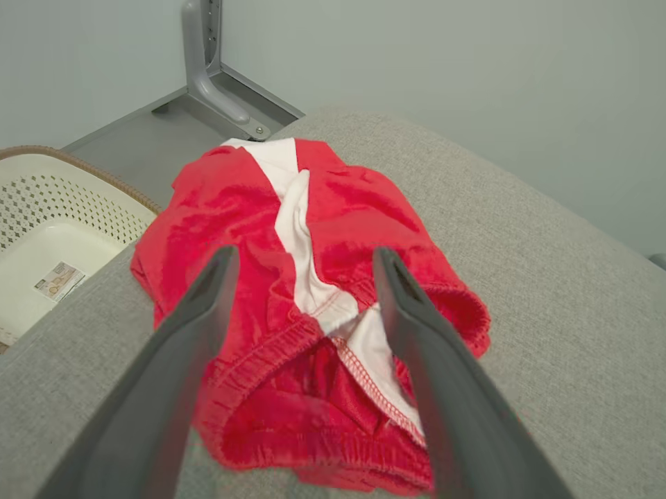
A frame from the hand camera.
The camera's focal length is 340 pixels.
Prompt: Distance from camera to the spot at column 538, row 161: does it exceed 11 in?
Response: Yes.

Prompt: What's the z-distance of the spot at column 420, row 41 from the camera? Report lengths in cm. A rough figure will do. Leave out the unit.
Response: 56

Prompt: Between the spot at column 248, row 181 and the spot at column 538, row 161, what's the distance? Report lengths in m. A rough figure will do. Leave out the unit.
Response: 0.56

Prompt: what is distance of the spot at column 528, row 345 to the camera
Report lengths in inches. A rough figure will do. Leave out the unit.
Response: 9

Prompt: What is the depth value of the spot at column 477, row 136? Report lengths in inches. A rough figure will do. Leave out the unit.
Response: 24

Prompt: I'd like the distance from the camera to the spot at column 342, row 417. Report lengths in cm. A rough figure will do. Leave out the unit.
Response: 15

